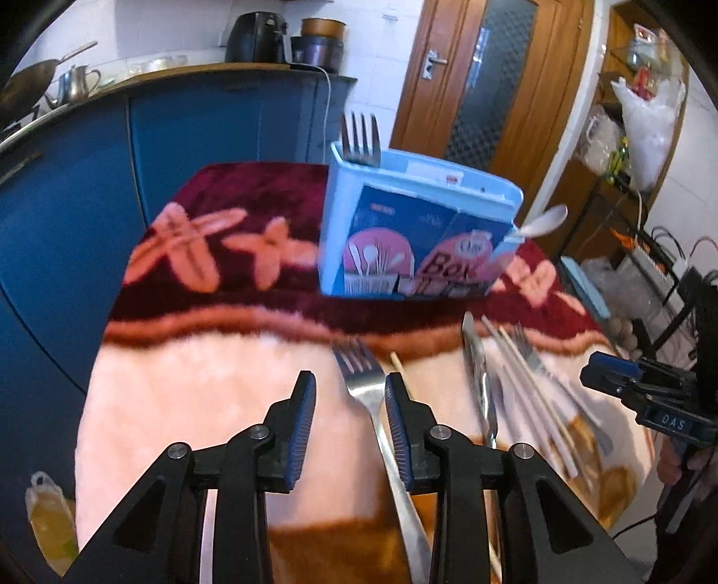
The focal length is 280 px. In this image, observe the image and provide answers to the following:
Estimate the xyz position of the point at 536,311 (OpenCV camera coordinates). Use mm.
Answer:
(211, 5, 270)

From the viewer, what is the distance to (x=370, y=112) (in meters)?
1.229

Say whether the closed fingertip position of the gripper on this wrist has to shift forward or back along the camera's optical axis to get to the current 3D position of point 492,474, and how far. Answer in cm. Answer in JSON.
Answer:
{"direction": "back", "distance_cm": 7.2}

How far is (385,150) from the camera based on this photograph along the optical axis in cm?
20.1

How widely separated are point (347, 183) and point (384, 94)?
4.709 ft

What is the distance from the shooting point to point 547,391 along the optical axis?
0.654 ft

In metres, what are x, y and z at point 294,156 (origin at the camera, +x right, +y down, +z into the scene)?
(-0.249, -0.638, 1.029)

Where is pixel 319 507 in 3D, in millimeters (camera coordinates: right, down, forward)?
(-18, 110, 123)

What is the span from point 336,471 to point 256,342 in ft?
0.337

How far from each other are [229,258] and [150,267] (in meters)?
0.088

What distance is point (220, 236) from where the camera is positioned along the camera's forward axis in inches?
10.25

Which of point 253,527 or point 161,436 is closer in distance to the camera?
point 253,527

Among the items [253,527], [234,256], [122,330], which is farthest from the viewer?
[234,256]

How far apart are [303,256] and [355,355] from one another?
0.403ft

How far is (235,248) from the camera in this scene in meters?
0.253

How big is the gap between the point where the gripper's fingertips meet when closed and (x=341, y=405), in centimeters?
4.7

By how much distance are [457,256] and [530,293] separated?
15.8cm

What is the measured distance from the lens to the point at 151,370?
15.4 centimetres

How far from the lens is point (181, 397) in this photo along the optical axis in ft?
0.485

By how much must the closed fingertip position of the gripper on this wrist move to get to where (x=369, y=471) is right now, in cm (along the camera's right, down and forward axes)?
(1.0, 6.1, 1.1)

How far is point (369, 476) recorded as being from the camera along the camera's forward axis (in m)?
0.139

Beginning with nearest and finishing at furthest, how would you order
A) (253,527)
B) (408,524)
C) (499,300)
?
(253,527) → (408,524) → (499,300)

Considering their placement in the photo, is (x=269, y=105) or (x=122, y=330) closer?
(x=122, y=330)

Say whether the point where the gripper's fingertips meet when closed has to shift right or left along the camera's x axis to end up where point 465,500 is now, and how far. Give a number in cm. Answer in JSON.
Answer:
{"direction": "right", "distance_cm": 2.5}

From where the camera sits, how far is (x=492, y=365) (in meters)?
0.208

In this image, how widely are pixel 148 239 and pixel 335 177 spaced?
0.224 m

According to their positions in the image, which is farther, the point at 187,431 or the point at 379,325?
the point at 379,325
